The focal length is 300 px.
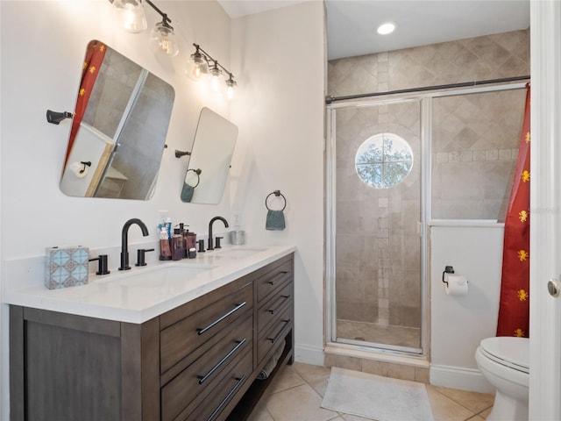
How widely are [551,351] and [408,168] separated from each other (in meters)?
1.86

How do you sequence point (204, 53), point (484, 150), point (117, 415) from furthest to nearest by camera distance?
point (484, 150) > point (204, 53) > point (117, 415)

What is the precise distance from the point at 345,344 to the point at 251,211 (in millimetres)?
1280

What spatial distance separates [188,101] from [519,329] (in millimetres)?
2550

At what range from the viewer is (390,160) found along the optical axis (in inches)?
101

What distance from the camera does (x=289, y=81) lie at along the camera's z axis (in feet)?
7.82

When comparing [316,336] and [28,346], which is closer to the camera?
[28,346]

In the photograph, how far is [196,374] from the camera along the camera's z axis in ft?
3.52

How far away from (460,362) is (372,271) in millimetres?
914

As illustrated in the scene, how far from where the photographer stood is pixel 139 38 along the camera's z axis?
1595 millimetres

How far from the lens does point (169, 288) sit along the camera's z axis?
104 centimetres

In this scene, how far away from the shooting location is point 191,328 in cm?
104

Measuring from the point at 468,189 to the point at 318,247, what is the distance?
131 cm

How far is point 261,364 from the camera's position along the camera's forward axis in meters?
1.65

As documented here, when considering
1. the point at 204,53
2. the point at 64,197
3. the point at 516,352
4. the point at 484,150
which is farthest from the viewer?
the point at 484,150

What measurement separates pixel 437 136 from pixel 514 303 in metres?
1.22

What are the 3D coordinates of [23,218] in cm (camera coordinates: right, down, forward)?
(-93, 3, 108)

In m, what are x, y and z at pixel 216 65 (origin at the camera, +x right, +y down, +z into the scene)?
(-0.46, -1.03, 2.13)

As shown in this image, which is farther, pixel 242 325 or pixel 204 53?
pixel 204 53

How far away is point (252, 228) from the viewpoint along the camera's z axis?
2465mm

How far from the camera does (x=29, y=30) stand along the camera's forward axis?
110 centimetres

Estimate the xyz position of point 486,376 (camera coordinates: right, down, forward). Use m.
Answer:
(1.05, 0.84, 1.52)

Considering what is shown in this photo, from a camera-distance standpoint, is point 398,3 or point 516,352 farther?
point 398,3
